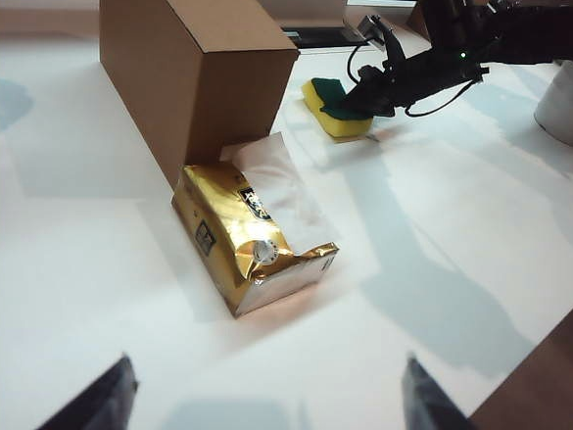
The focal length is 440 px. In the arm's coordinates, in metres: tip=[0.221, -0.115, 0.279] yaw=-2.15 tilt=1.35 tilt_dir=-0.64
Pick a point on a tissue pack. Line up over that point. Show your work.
Tissue pack: pixel (248, 244)
Where the gripper would land: below the image
Error right in the image ≈ 0.009 m
Error up in the image ≈ 0.204 m
Image right, in the arm's axes = (cos(yaw), sin(yaw)) = (cos(-2.15), sin(-2.15)) = (-0.547, -0.837)
Image up, in the arm's axes = (-sin(yaw), cos(yaw)) = (0.837, -0.547)
Move = error right × image right + error up × image up = 0.009 × (-0.547, -0.837) + 0.204 × (0.837, -0.547) = (0.166, -0.119) m
Goal = tip + move = (0.221, -0.115) + (0.166, -0.119) = (0.387, -0.234) m
Distance to move = √(0.166² + (-0.119)²) = 0.204 m
Lined up before moving (within 0.02 m)? 0.204 ≥ 0.02, so no
